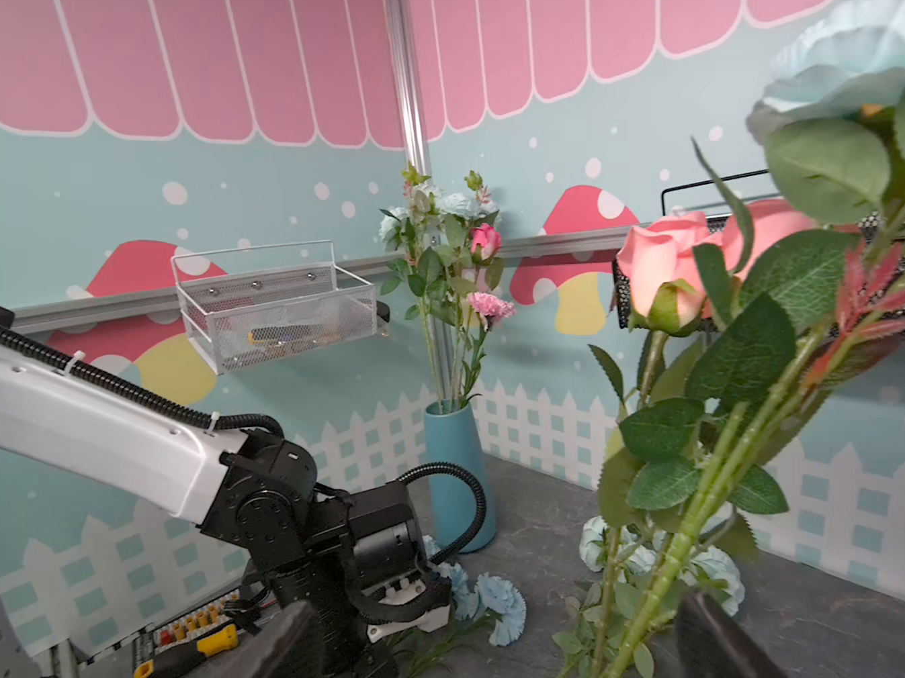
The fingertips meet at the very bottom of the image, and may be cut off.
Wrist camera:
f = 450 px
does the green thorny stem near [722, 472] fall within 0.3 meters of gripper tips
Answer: yes
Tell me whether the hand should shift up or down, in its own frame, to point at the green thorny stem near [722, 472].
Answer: down
